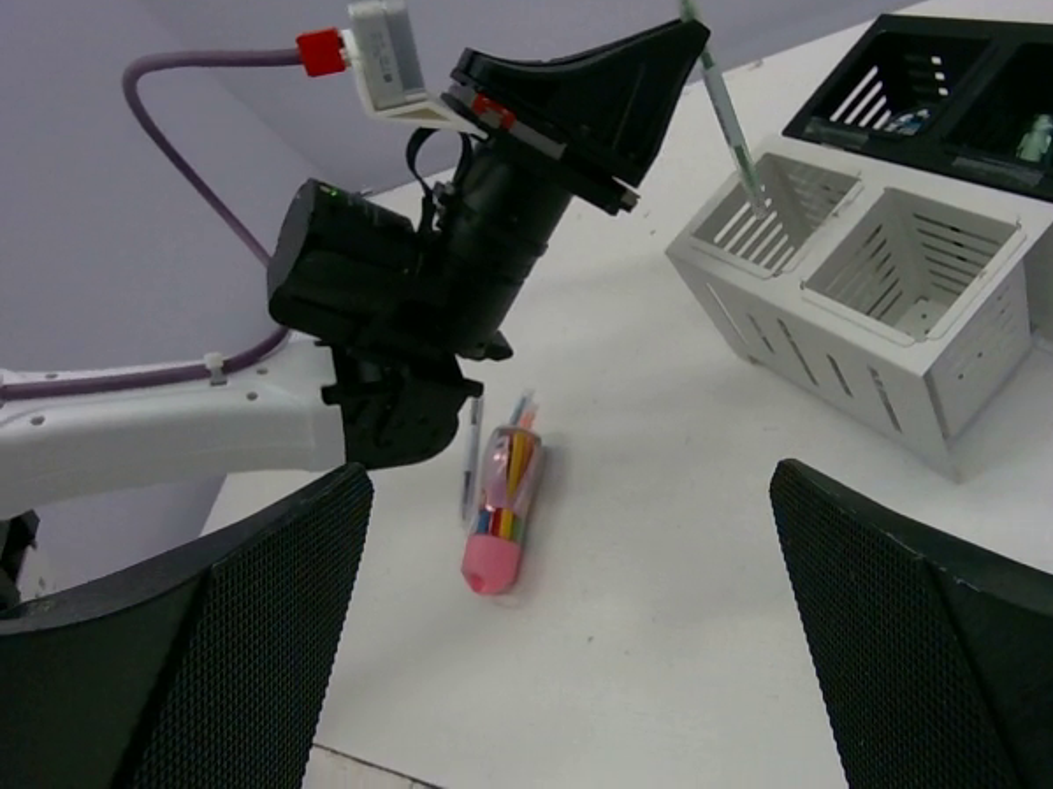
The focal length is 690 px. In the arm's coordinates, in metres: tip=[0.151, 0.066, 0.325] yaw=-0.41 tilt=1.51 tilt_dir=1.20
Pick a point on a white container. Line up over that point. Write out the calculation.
White container: pixel (888, 287)
Going straight down, the gripper lands at: (896, 702)
Gap right in the image ≈ 0.064 m
Gap up in the image ≈ 0.221 m
Image right, in the arm's axes = (cos(yaw), sin(yaw)) = (cos(-0.41), sin(-0.41)) = (0.917, -0.399)
Image up, in the arm's axes = (-sin(yaw), cos(yaw)) = (0.399, 0.917)
Move = gap right · image right + gap up · image up = 0.064 · (0.917, -0.399) + 0.221 · (0.399, 0.917) = (0.147, 0.177) m
Goal = tip + move = (0.151, 0.066) + (0.147, 0.177) = (0.298, 0.243) m
Distance to move = √(0.147² + 0.177²) = 0.230 m
Lined up before the move (within 0.02 m)? 0.230 ≥ 0.02, so no
